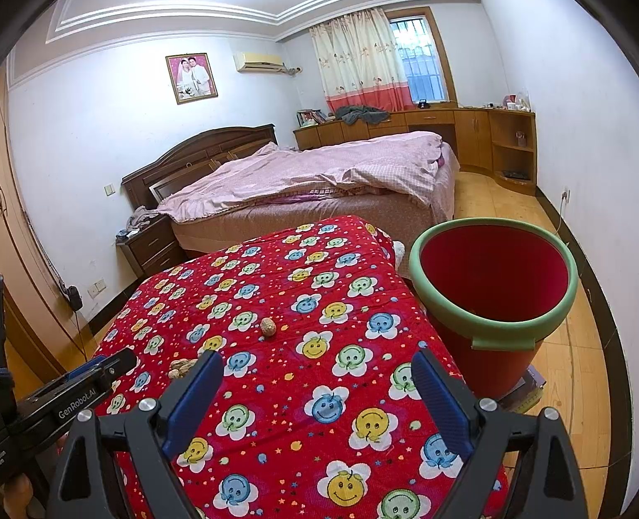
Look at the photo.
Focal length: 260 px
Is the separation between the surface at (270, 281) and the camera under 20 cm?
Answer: no
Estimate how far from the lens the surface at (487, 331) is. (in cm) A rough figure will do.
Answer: Maybe 21 cm.
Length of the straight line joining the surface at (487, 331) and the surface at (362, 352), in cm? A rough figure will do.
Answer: I get 13 cm.
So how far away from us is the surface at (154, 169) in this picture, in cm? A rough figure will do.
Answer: I'd say 190 cm.
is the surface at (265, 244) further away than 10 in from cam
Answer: yes
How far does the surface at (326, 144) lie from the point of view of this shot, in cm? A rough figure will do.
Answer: 345 cm, roughly.
